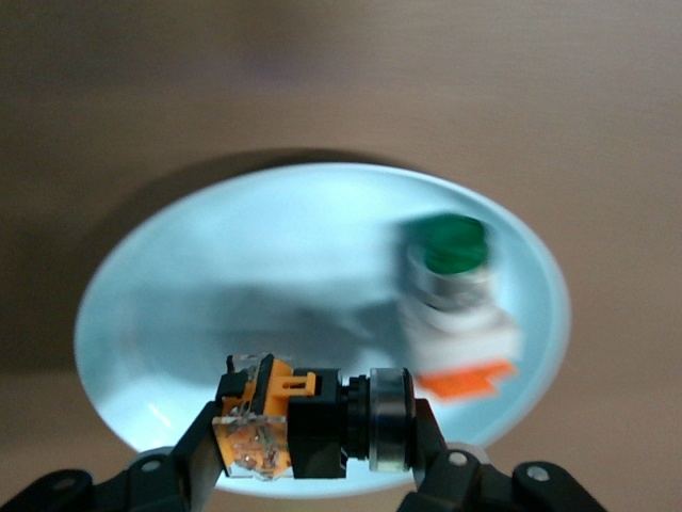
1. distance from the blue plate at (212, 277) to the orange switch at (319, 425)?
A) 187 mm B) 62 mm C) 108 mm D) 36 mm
B)
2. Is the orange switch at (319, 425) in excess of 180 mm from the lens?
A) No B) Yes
A)
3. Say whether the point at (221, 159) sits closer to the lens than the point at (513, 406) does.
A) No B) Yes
B)
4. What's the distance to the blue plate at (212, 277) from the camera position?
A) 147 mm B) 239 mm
A)
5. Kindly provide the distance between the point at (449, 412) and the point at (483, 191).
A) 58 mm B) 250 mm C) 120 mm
C)
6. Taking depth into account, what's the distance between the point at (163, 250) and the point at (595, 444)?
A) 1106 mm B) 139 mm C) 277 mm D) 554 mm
C)
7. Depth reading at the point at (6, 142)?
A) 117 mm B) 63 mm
A)
